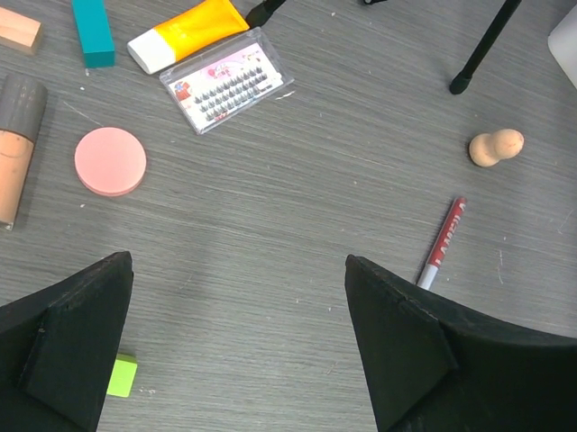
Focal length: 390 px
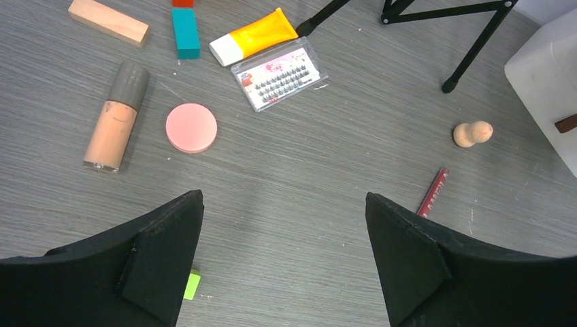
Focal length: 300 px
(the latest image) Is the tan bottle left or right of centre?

left

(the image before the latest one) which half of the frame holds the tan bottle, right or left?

left

